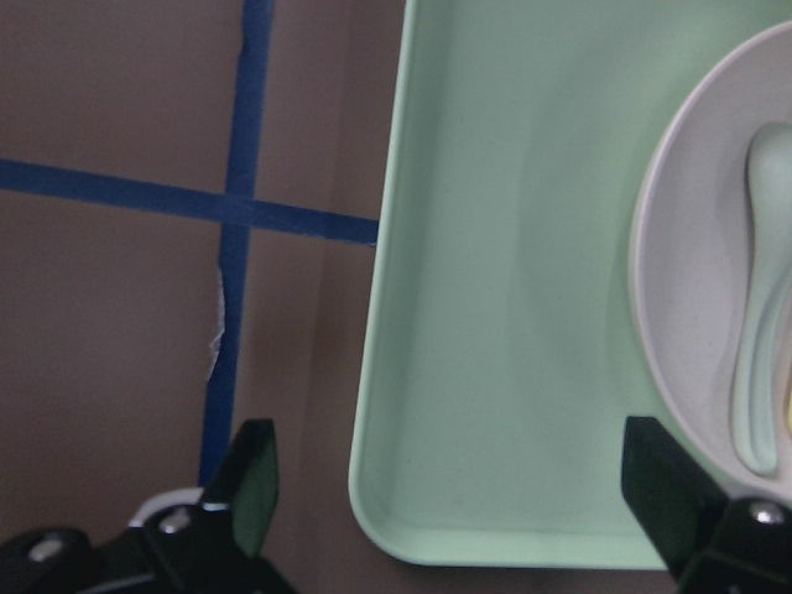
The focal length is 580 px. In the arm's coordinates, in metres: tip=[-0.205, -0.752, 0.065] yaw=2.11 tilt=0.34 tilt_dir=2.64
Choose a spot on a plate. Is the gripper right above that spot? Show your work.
Plate: at (680, 311)
Where the gripper would land: (391, 390)
Error right in the picture ≈ 0.123 m
Error up in the picture ≈ 0.028 m
Picture right, in the arm's axes = (cos(yaw), sin(yaw)) = (cos(2.11), sin(2.11)) = (-0.513, 0.858)
Picture up, in the arm's axes = (-sin(yaw), cos(yaw)) = (-0.858, -0.513)
Move = error right * picture right + error up * picture up = 0.123 * (-0.513, 0.858) + 0.028 * (-0.858, -0.513) = (-0.087, 0.091) m
Target = tip + move = (-0.205, -0.752) + (-0.087, 0.091) = (-0.292, -0.661) m
Distance to move = sqrt((-0.087)^2 + 0.091^2) = 0.126 m
Lined up (within 0.02 m)? 0.126 >= 0.02, so no
